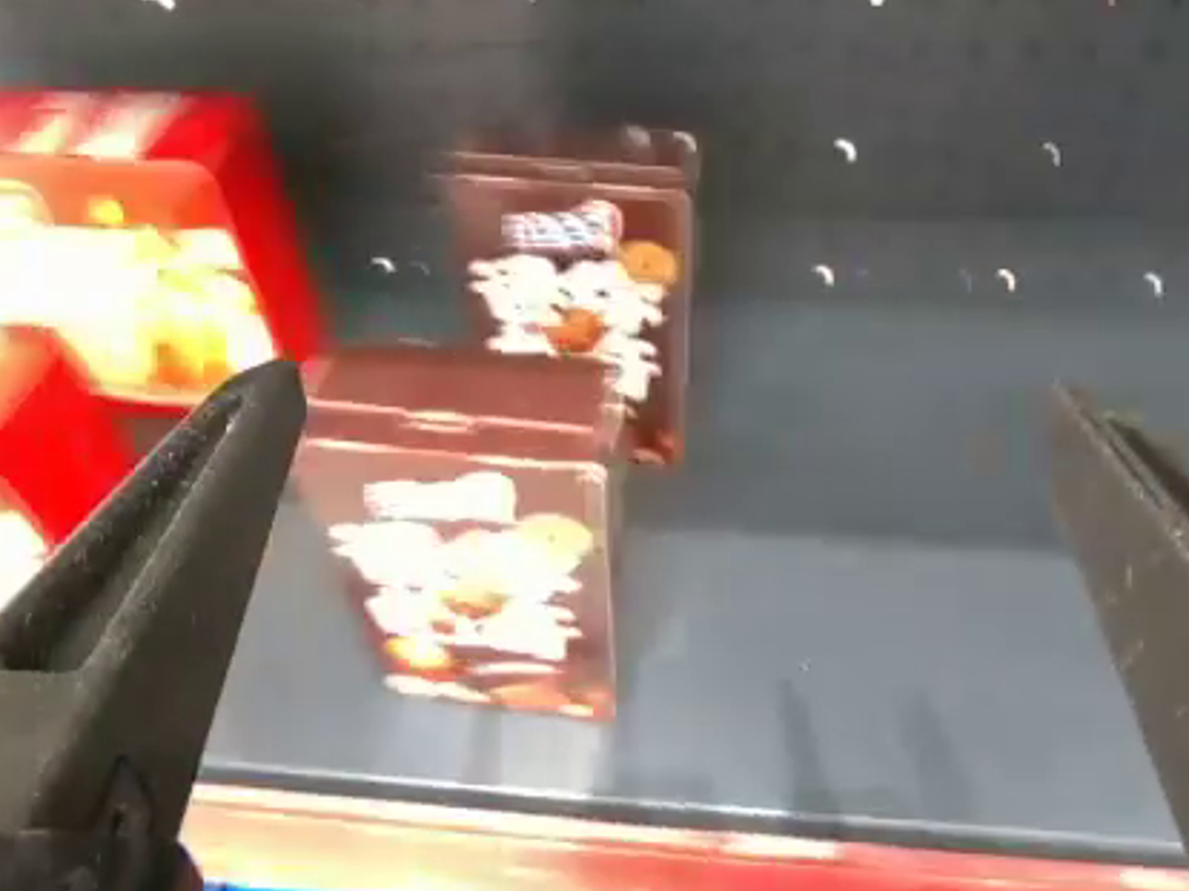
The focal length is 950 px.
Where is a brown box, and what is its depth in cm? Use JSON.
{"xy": [456, 465], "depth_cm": 25.0}
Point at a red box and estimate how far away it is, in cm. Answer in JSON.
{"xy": [81, 207], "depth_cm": 36.8}
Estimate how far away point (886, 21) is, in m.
0.415
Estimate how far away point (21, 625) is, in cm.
8.1
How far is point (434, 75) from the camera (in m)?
0.447
